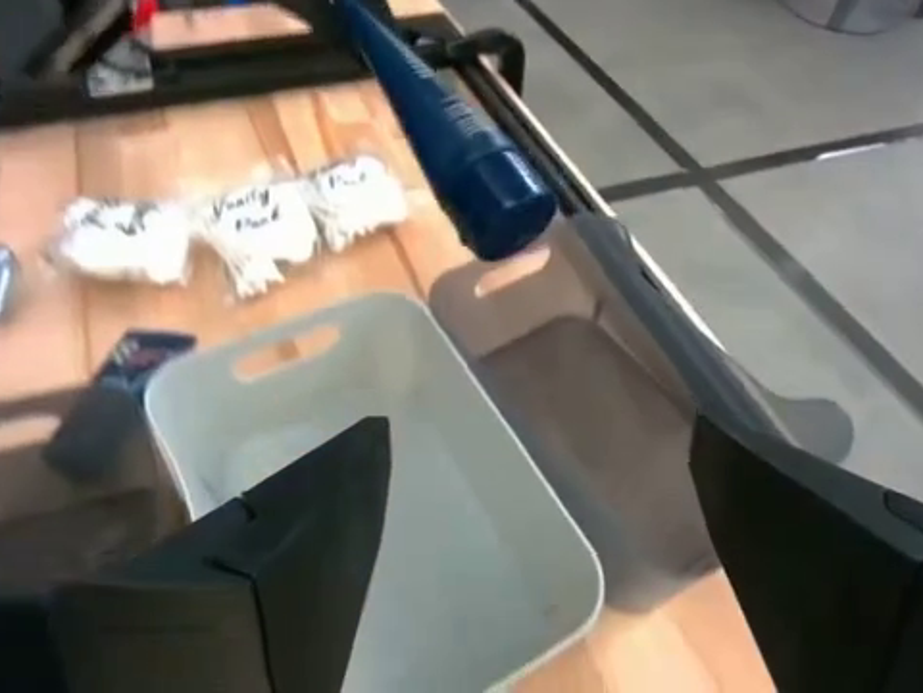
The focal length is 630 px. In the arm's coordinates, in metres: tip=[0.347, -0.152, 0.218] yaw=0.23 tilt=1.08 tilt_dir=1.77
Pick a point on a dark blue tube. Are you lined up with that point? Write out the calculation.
Dark blue tube: at (495, 199)
Where the gripper would land if it went straight down: below the image
Offset right in the image ~ -0.011 m
Offset up in the image ~ 0.059 m
Image right, in the arm's axes = (cos(yaw), sin(yaw)) = (cos(0.23), sin(0.23)) = (0.974, 0.228)
Image up, in the arm's axes = (-sin(yaw), cos(yaw)) = (-0.228, 0.974)
Move = offset right * image right + offset up * image up = -0.011 * (0.974, 0.228) + 0.059 * (-0.228, 0.974) = (-0.024, 0.055) m
Goal = tip + move = (0.347, -0.152) + (-0.024, 0.055) = (0.323, -0.097) m
Length of the move = sqrt((-0.024)**2 + 0.055**2) = 0.060 m
Lined up (within 0.02 m)? 0.060 >= 0.02, so no
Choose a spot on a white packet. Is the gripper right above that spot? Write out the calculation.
White packet: at (124, 239)
Where the gripper would land if it went straight down: below the image
Offset right in the image ~ -0.247 m
Offset up in the image ~ 0.263 m
Image right, in the arm's axes = (cos(yaw), sin(yaw)) = (cos(0.23), sin(0.23)) = (0.974, 0.228)
Image up, in the arm's axes = (-sin(yaw), cos(yaw)) = (-0.228, 0.974)
Move = offset right * image right + offset up * image up = -0.247 * (0.974, 0.228) + 0.263 * (-0.228, 0.974) = (-0.301, 0.200) m
Goal = tip + move = (0.347, -0.152) + (-0.301, 0.200) = (0.046, 0.048) m
Length of the move = sqrt((-0.301)**2 + 0.200**2) = 0.361 m
Lined up (within 0.02 m)? 0.361 >= 0.02, so no
